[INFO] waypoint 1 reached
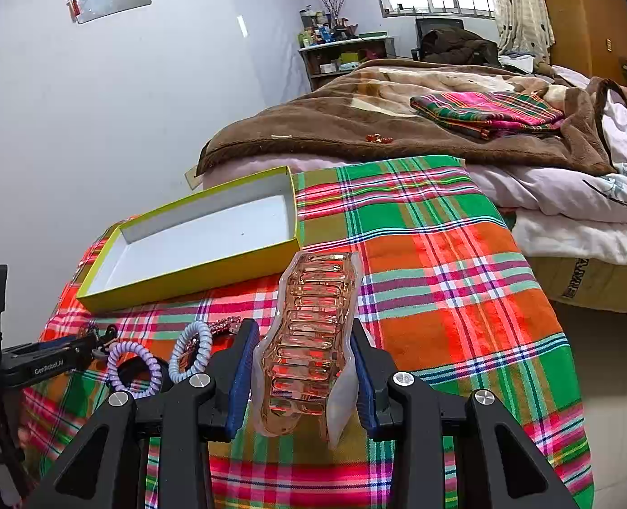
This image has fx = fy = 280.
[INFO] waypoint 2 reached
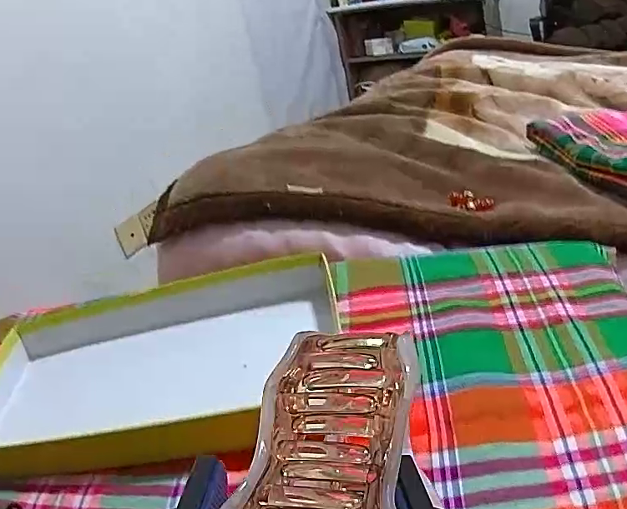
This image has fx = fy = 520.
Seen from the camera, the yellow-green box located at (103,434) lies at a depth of 255 mm.
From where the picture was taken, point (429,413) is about 264 mm away.
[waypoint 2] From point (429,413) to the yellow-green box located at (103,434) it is 180 mm.
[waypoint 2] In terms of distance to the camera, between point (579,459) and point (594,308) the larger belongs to point (594,308).
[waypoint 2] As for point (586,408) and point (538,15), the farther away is point (538,15).
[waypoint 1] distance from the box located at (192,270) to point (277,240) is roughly 90 mm
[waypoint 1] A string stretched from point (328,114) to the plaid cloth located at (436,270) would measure 475 mm.
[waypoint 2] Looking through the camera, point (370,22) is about 2288 mm away.
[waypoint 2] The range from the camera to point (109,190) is 1227 mm.
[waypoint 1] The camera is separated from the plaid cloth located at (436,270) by 204 mm.
